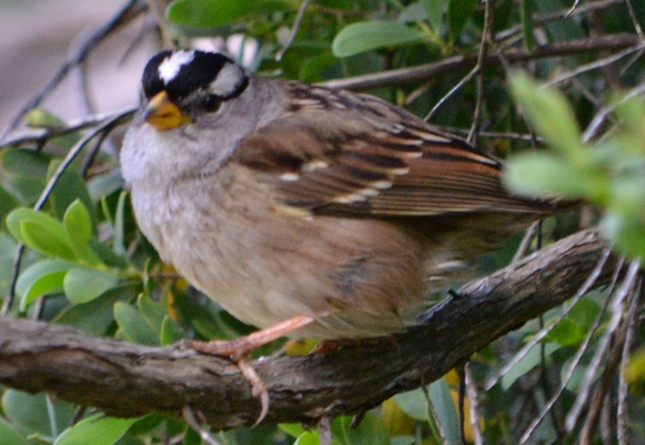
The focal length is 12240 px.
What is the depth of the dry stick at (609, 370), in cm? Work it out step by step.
Edge pixels: (641, 278), (585, 444)
True size ~ 4.6 cm
Apparent size = sqrt((641 - 585)**2 + (444 - 278)**2) = 175 px
Distance = focal length * true size / apparent size = 12240 * 4.6 / 175 = 321.7 cm
